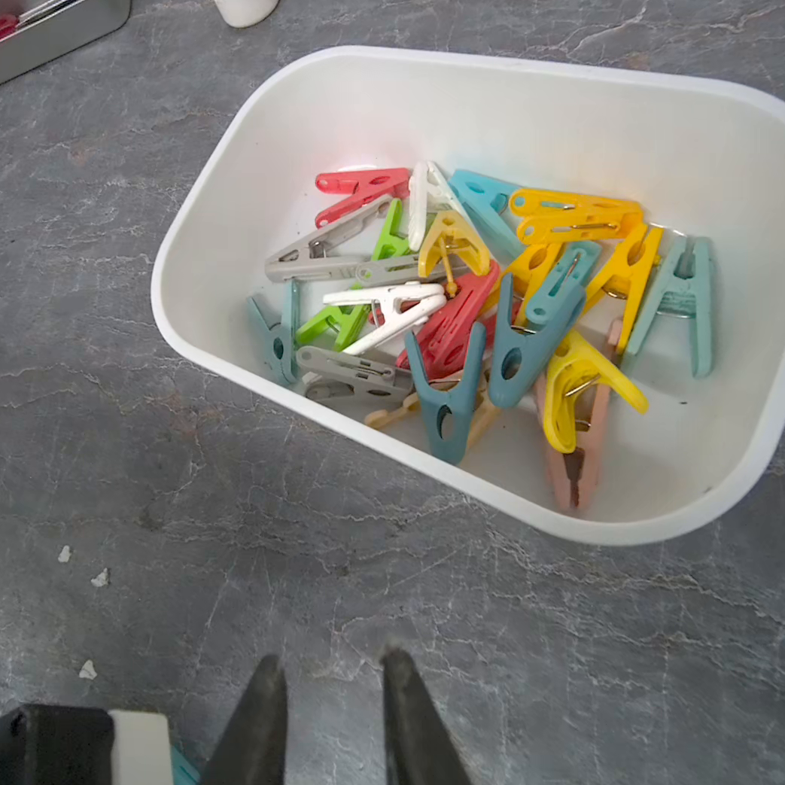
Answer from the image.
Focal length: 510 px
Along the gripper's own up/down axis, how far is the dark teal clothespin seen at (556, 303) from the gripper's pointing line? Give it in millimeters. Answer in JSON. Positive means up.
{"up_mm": 26}
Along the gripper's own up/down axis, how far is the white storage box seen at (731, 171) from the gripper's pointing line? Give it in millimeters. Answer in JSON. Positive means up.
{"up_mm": 73}
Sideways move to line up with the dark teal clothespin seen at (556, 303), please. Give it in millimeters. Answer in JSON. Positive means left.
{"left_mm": -95}
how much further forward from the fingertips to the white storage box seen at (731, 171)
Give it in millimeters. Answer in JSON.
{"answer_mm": 148}
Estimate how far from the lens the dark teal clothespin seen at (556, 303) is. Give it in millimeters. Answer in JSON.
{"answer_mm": 212}
